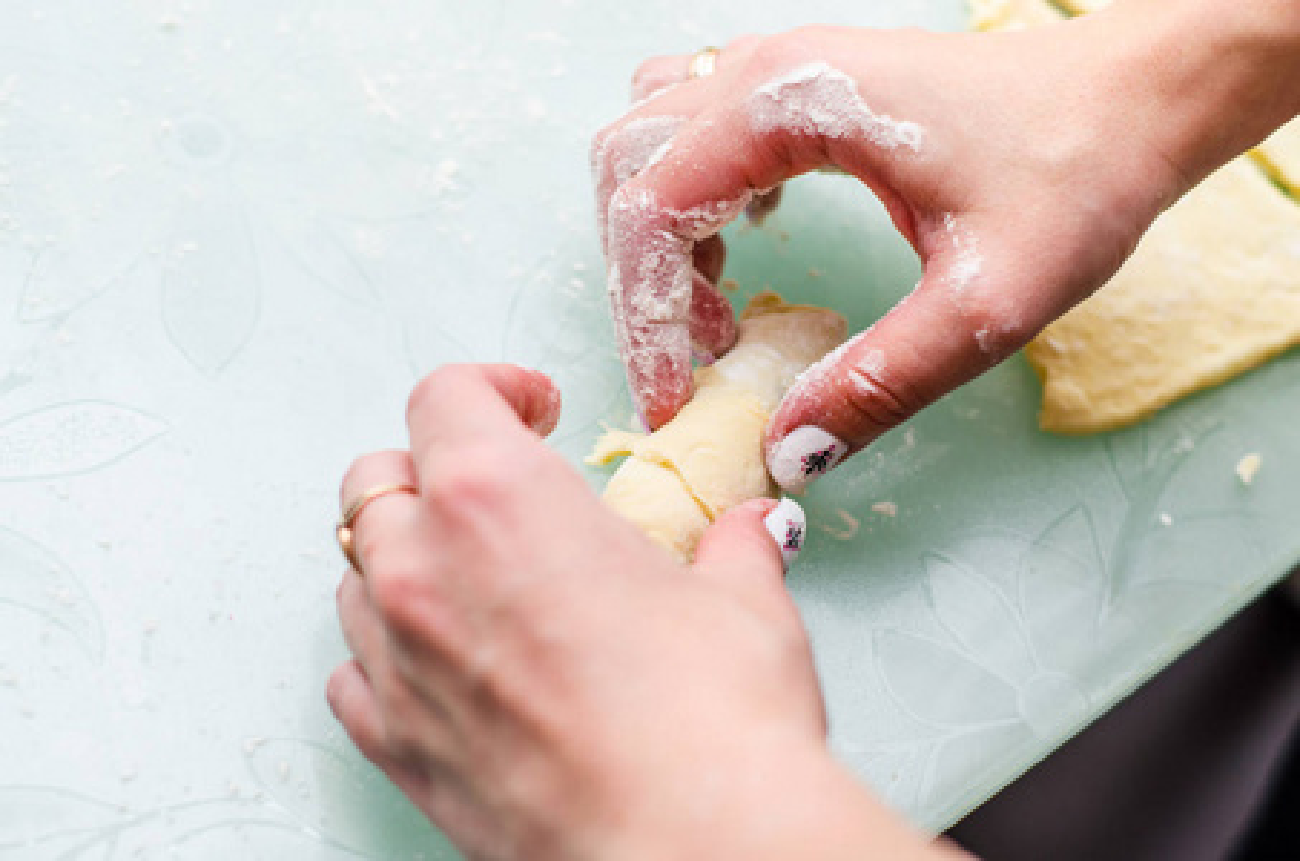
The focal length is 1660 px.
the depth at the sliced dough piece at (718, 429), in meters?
0.374
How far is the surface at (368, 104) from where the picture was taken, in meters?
0.447
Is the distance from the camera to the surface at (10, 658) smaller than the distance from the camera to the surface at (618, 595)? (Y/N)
N.
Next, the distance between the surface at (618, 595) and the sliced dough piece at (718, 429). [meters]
0.097
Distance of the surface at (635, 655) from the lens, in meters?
0.278
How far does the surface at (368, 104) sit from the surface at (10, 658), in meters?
0.172
